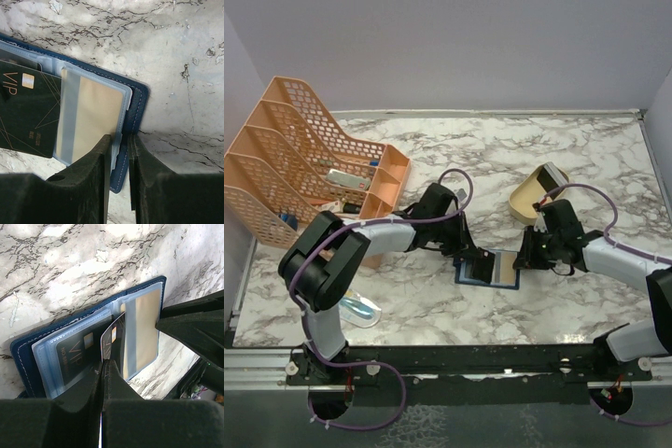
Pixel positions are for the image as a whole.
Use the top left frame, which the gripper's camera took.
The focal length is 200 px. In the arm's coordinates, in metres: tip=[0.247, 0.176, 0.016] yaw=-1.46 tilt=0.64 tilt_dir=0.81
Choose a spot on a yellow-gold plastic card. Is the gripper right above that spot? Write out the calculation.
Yellow-gold plastic card: pixel (92, 116)
Going straight down, the gripper lands at: (122, 137)
Offset right in the image ≈ -0.024 m
Offset up in the image ≈ 0.013 m
Image right, in the arm's axes = (cos(yaw), sin(yaw)) = (cos(-1.46), sin(-1.46)) = (0.111, -0.994)
Image up, in the arm's axes = (-sin(yaw), cos(yaw)) = (0.994, 0.111)
Move = offset right × image right + offset up × image up = -0.024 × (0.111, -0.994) + 0.013 × (0.994, 0.111) = (0.010, 0.025) m
Target = tip + move = (0.247, 0.176) + (0.010, 0.025) = (0.257, 0.201) m
Length of the move = √(0.010² + 0.025²) = 0.027 m
Lined up (within 0.02 m)? 0.027 ≥ 0.02, so no
